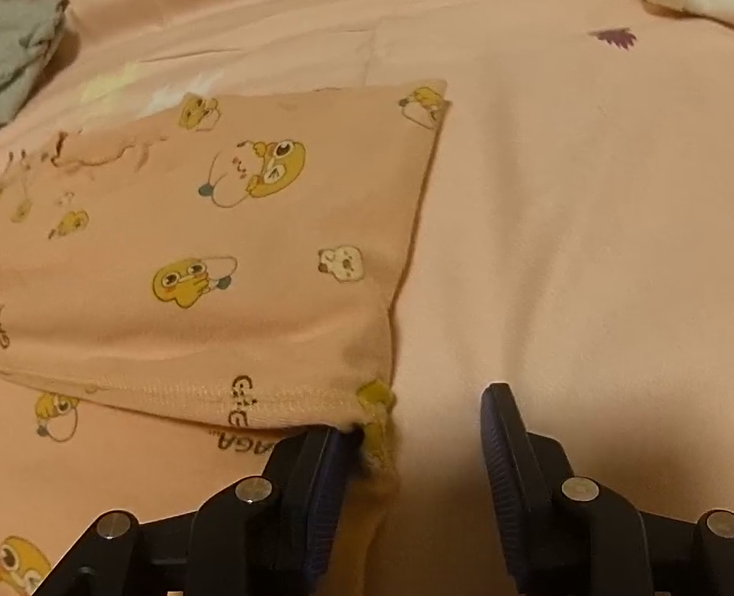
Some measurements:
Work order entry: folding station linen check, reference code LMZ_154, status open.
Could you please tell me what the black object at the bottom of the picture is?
A robot gripper

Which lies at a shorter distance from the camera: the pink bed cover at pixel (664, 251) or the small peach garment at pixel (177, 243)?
the pink bed cover

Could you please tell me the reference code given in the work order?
The reference code is LMZ_154.

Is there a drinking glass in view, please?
No, there isn't.

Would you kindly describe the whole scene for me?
A peach-coloured piece of fabric printed with yellow cartoon characters lies folded on a pale pink or peach cloth surface. Two black gripper jaws reach in from the bottom, with one jaw close to the fabric's edge. Parts of other cloth items can be seen in the top corners.

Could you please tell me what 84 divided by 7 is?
84 divided by 7 is 12.

